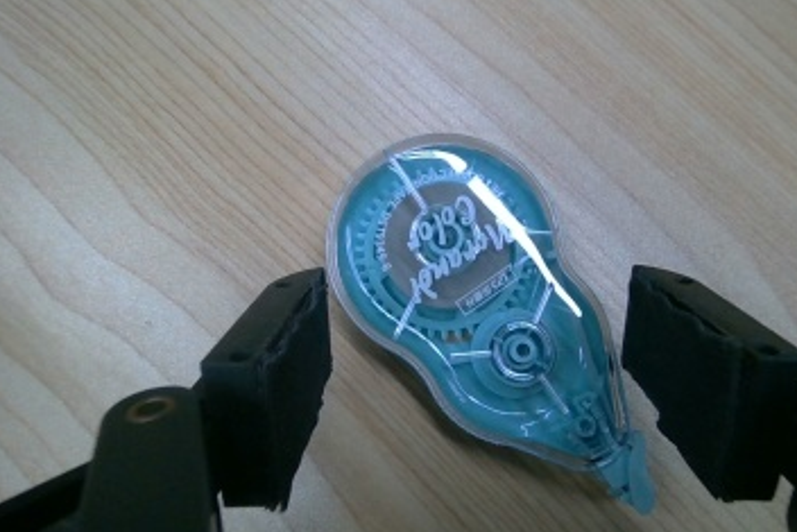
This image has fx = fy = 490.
[request] How long do you think the blue correction tape dispenser is? Answer in a sentence.
[reply] In the real world, the longest dimension of the blue correction tape dispenser is about 7.7cm.
[request] Verify: width of the blue correction tape dispenser > 6.6cm? Write 1 for yes and 0 for no.
[reply] 0
[request] depth from camera for the blue correction tape dispenser
Answer in a sentence.
[reply] In this image, the depth of the blue correction tape dispenser is roughly 10.8cm.
